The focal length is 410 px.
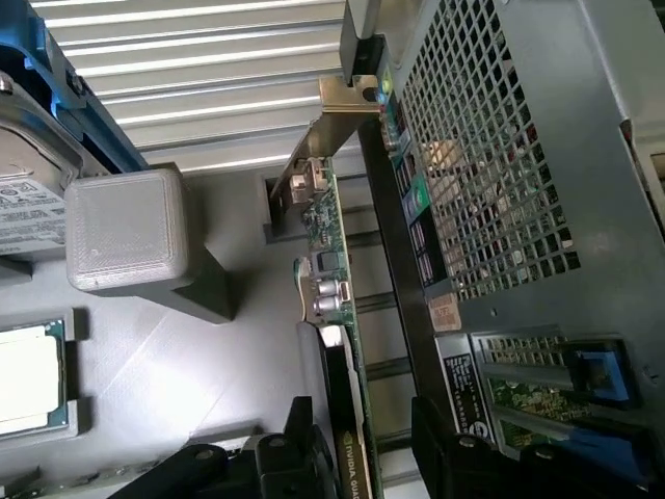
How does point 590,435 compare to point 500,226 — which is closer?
point 590,435

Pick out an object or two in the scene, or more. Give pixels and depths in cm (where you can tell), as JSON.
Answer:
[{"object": "gpu", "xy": [334, 259]}, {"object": "processor chip", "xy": [25, 381], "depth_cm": 20.5}, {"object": "black cooler block", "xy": [340, 400]}, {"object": "grey holder", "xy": [127, 231], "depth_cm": 10.1}]

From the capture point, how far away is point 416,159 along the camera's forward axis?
0.212 metres

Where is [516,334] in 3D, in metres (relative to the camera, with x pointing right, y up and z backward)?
(0.069, -0.030, -0.152)

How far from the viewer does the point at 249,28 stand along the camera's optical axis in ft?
0.937

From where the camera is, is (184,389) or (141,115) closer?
(184,389)

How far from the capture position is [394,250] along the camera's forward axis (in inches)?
9.44

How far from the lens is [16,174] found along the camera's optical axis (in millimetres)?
137

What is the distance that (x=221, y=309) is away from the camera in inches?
8.32

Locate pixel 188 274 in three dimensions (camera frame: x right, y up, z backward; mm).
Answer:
(-38, -5, -107)

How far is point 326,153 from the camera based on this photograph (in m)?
0.156

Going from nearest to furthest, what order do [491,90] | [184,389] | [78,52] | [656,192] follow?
[656,192], [491,90], [184,389], [78,52]

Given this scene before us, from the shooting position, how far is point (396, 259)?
0.783 ft

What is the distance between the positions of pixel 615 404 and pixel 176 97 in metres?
0.282

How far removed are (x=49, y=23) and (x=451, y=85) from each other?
0.282 metres

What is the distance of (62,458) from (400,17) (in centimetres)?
28.7

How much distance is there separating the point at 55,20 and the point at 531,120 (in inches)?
12.53

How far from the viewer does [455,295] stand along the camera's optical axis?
194 millimetres
